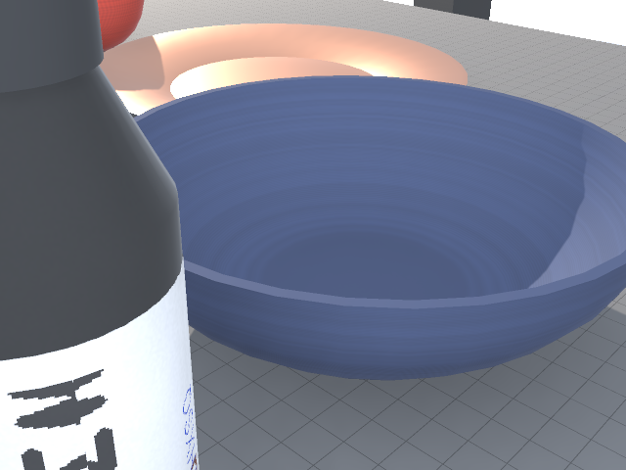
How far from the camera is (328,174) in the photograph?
10.99 inches

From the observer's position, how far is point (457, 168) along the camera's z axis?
0.27 meters

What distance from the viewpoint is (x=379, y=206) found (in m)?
0.27

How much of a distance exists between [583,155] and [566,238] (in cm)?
2.9

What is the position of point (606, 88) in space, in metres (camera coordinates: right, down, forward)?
(0.170, -0.085, 0.432)

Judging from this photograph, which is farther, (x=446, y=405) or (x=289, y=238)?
(x=289, y=238)

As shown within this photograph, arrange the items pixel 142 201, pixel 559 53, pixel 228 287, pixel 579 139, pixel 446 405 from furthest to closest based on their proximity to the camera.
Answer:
1. pixel 559 53
2. pixel 579 139
3. pixel 446 405
4. pixel 228 287
5. pixel 142 201

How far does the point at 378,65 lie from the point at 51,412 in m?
0.37

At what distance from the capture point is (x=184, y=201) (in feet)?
0.81

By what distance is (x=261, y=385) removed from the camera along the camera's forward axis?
7.67 inches

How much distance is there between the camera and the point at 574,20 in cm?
262.2

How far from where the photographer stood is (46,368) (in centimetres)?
9.8

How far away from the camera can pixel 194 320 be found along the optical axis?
16.9cm

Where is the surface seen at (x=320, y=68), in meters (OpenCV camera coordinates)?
(0.004, -0.099, 0.444)

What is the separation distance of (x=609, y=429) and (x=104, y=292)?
13.7 centimetres

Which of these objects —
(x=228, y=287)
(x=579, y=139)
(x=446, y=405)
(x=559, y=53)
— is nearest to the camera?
(x=228, y=287)

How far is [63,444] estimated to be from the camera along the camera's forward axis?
105 millimetres

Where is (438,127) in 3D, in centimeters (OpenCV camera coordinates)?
(4.7, -4.0, 27.8)

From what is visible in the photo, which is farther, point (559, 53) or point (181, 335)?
point (559, 53)

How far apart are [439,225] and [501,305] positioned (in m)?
0.12

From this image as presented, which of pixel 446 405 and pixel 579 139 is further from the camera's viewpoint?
pixel 579 139

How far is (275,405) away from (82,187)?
0.349 feet

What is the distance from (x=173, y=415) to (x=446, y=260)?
0.14 meters
